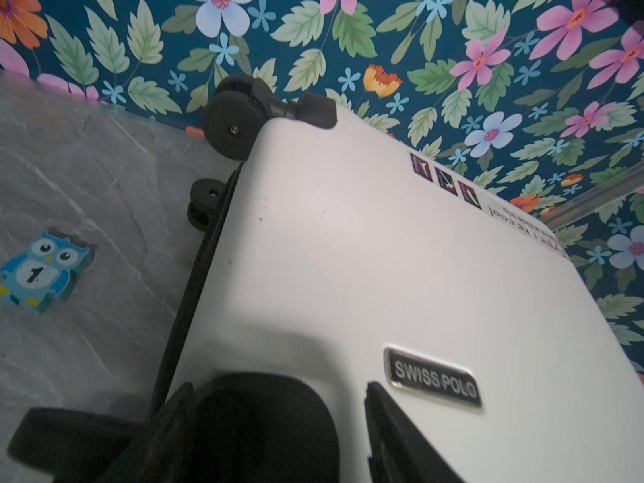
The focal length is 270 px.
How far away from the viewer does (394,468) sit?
0.216 feet

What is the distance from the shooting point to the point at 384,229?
16.9 centimetres

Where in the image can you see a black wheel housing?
(263, 427)

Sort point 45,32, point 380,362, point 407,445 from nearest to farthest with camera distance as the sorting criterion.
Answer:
point 407,445, point 380,362, point 45,32

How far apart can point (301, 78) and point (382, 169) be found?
281mm

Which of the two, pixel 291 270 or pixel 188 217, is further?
pixel 188 217

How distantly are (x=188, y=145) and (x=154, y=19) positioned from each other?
0.151 metres

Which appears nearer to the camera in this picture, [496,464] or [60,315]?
[496,464]

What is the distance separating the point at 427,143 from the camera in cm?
53.3

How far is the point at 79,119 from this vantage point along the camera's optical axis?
1.108ft

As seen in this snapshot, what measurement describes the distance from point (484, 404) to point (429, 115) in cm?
45.8

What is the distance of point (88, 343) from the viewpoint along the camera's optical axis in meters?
0.229

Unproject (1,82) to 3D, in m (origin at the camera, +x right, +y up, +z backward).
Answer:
(-0.430, 0.201, -0.309)

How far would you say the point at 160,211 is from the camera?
1.086 ft

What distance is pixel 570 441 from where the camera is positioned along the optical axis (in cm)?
16.0

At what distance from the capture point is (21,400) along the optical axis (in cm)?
18.9

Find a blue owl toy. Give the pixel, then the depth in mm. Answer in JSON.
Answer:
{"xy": [38, 272], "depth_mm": 221}

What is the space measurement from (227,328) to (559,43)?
1.896 feet

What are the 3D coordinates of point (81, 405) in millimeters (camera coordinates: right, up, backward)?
(-209, -133, -207)
